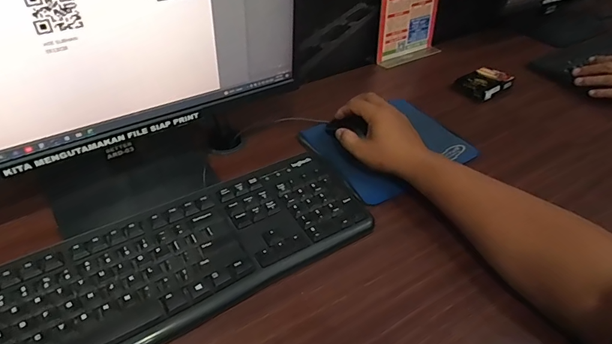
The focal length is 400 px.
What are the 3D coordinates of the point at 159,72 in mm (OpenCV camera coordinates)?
(-164, -112, 445)

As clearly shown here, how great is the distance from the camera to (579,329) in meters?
0.37

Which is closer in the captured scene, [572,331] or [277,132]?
[572,331]

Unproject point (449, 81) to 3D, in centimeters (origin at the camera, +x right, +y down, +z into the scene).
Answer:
(25.5, -16.2, 73.2)

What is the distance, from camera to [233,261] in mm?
411

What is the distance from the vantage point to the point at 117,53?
0.41 meters

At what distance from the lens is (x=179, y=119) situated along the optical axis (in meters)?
0.49

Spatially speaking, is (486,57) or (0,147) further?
(486,57)

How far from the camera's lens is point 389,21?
2.523ft

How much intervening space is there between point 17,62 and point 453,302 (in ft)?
1.57

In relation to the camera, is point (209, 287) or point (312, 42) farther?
point (312, 42)

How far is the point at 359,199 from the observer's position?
0.51m

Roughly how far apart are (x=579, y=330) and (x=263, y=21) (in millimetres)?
456

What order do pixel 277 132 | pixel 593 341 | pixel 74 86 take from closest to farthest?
pixel 593 341, pixel 74 86, pixel 277 132

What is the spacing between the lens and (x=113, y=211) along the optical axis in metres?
0.48

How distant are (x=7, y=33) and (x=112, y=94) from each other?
0.346 ft

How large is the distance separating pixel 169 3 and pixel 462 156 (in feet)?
1.43

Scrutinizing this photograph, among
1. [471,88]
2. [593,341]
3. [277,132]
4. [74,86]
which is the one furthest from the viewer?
[471,88]

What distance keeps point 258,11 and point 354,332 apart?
36.9cm

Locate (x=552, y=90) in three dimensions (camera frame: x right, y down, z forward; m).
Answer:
(0.448, -0.147, 0.750)

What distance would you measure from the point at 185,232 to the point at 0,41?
24.4 cm

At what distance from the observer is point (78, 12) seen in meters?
0.37

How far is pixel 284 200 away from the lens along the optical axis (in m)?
0.48
